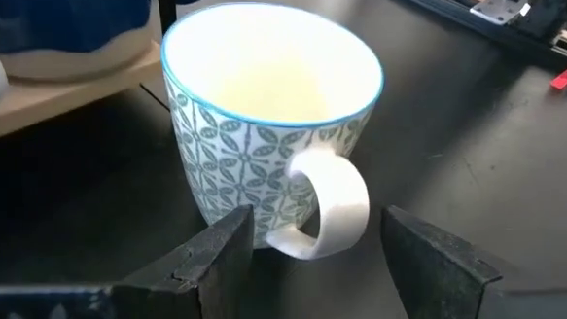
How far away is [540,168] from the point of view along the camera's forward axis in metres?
0.264

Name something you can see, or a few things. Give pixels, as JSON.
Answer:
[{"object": "patterned mug", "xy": [266, 112]}]

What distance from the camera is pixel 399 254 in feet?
0.298

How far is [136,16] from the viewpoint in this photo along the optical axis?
18.0cm

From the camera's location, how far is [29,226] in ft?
0.558

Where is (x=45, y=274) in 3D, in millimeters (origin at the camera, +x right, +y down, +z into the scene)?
(-117, 57, 155)

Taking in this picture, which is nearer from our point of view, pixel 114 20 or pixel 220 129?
pixel 220 129

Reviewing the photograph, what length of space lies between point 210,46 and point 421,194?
174mm

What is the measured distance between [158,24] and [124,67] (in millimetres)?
36

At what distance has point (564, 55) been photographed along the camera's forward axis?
39.4cm

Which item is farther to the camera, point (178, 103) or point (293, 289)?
point (293, 289)

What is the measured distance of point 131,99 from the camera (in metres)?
0.247

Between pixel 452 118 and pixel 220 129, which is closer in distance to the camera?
pixel 220 129

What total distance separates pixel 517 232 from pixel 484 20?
13.53 inches

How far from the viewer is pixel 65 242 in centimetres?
16.7

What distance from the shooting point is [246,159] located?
108 millimetres

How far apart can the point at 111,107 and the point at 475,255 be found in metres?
0.250

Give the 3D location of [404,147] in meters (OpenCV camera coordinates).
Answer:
(0.099, -0.010, 0.256)
